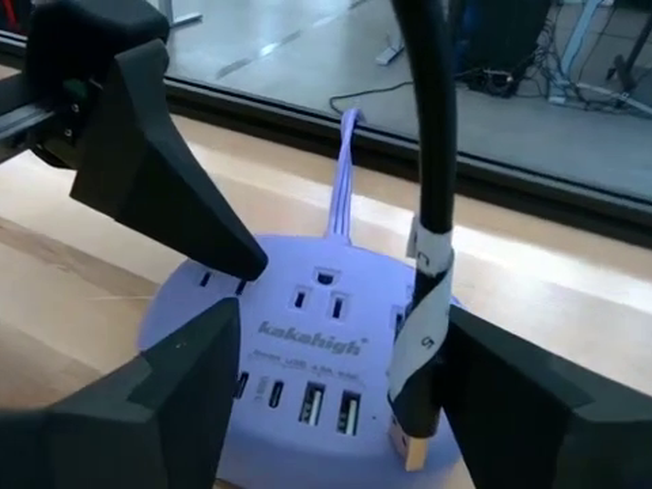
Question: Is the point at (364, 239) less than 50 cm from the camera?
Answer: yes

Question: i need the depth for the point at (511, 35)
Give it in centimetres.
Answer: 245.8 cm

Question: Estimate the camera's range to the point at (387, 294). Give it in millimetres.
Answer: 159 mm

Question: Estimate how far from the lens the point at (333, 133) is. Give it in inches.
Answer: 11.3 in

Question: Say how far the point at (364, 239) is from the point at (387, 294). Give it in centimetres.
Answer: 7.6 cm

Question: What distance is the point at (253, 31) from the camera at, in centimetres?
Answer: 296.8 cm

